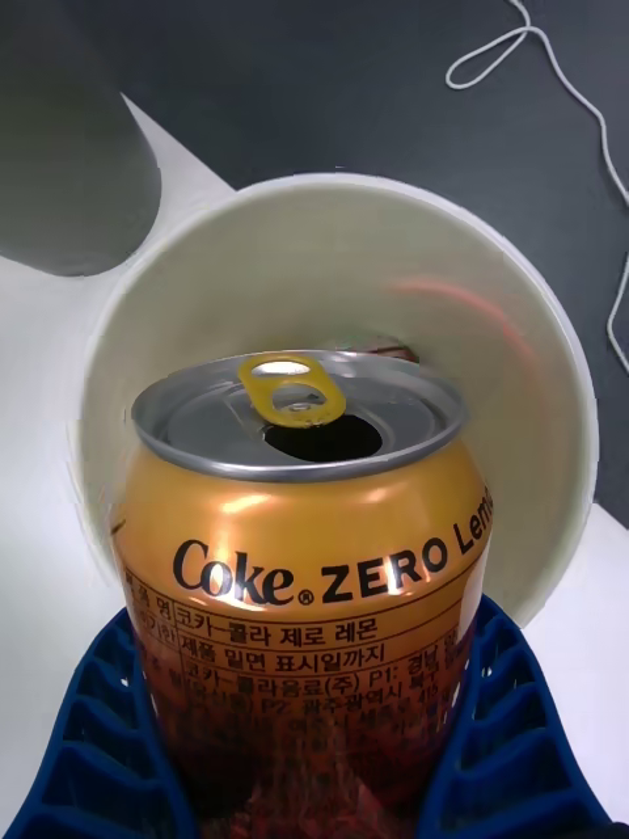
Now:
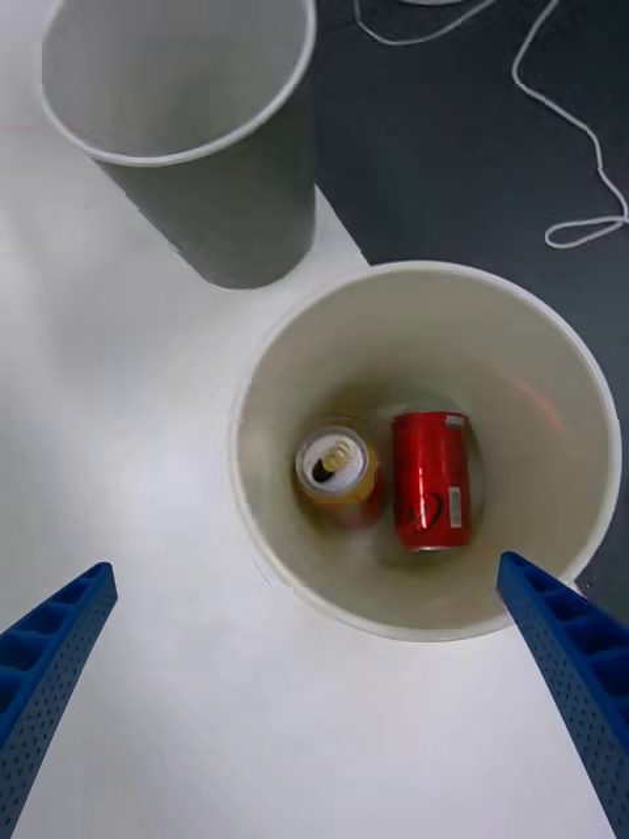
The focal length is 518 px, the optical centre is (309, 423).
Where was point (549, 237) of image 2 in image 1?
[451, 78]
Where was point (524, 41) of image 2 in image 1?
out of view
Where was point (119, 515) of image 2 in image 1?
[59, 572]
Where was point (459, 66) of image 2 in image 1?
out of view
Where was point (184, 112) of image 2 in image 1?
out of view
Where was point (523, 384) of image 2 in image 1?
[439, 298]
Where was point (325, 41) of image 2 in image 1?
out of view
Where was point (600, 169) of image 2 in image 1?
out of view
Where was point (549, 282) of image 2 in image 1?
[465, 130]
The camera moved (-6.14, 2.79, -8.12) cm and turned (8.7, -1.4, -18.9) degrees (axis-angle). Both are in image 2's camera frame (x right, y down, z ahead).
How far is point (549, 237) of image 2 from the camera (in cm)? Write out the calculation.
In image 1: (451, 78)
Lens distortion: too large to triangulate
Estimated depth ~ 134.7 cm
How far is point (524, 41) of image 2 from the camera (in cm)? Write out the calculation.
In image 1: out of view, so can't triangulate
Estimated depth ~ 150.2 cm
